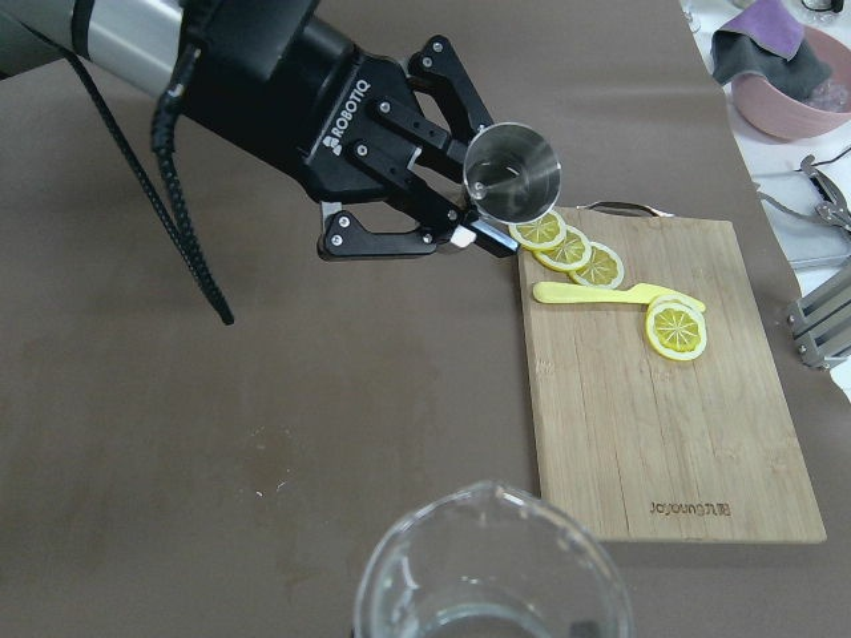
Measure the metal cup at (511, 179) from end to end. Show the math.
Real size ≈ 5.0 cm
Endpoints: (511, 122), (511, 222)
Size in the image = 222 - 122 = 100 px
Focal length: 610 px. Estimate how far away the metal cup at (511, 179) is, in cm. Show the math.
Distance from the camera = focal length · real size / size in the image = 610 · 5.0 / 100 = 30.5 cm
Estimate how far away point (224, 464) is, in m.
0.481
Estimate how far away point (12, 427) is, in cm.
47.1
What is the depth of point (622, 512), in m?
0.492
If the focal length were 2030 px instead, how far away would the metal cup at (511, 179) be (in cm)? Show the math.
Distance from the camera = focal length · real size / size in the image = 2030 · 5.0 / 100 = 101.5 cm
